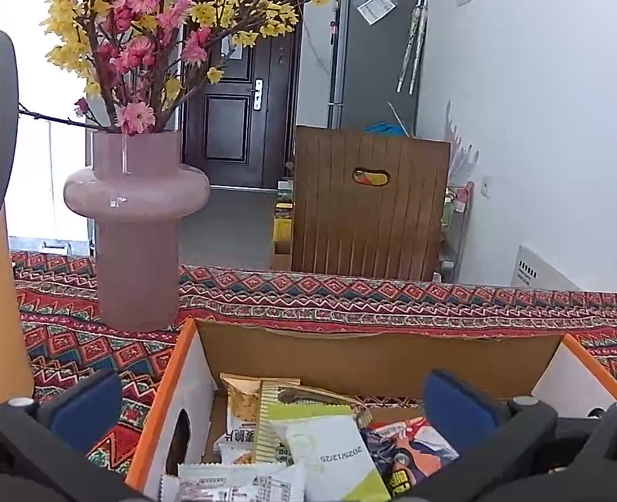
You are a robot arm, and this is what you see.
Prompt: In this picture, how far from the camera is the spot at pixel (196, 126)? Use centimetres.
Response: The camera is 455.9 centimetres from the spot at pixel (196, 126).

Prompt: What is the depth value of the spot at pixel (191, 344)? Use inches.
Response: It's about 12.8 inches away.

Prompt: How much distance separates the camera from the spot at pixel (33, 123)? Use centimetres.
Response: I'd say 234.9 centimetres.

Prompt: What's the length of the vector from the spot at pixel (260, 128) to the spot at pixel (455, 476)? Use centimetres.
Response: Around 473.9 centimetres, point to point.

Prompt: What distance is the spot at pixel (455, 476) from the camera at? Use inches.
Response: 2.7 inches.

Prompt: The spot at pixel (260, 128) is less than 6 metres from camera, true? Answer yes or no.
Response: yes

